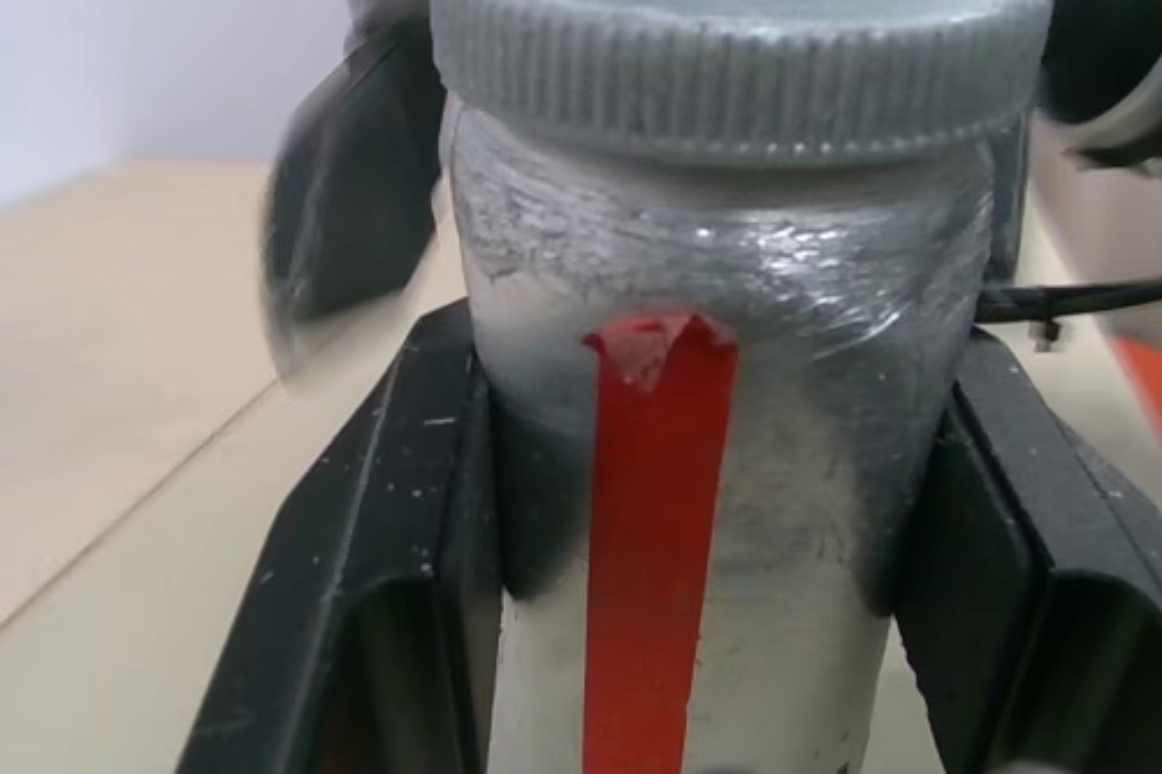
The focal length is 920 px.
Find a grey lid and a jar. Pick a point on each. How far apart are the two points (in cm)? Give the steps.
Grey lid: pixel (696, 33), depth ≈ 5.4 cm
Jar: pixel (727, 110), depth ≈ 5.5 cm
Gap in the image plane ≈ 0.5 cm
Depth gap = 5.5 − 5.4 = 0.1 cm
Total distance = √(gap in the image plane² + depth gap²) = √(0.5² + 0.1²) = 0.5 cm
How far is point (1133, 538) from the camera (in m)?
0.06
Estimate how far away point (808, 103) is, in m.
0.06
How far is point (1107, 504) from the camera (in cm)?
6.4
